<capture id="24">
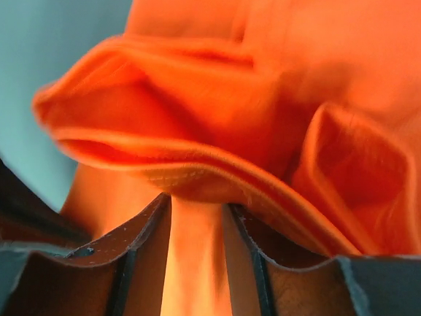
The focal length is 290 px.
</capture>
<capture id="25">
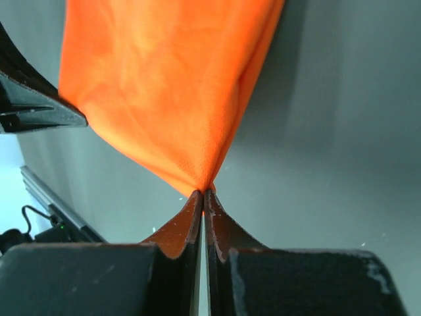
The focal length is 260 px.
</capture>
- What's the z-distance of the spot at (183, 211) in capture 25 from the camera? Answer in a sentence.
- The spot at (183, 211) in capture 25 is at a depth of 10.7cm.
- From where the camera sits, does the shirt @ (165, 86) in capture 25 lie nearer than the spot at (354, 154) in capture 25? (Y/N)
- N.
